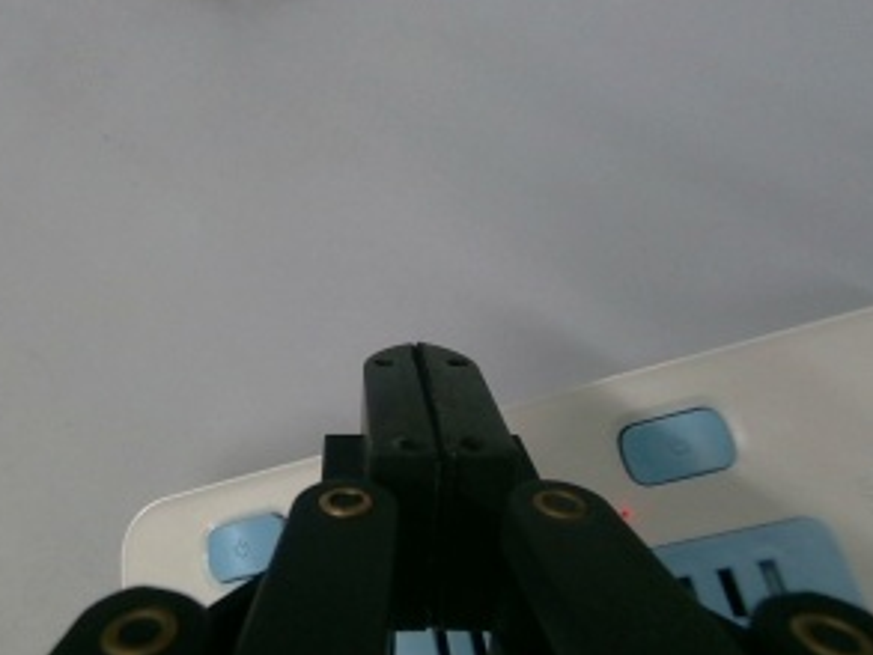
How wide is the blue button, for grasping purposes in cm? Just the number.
1.0
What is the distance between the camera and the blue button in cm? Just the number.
11.0
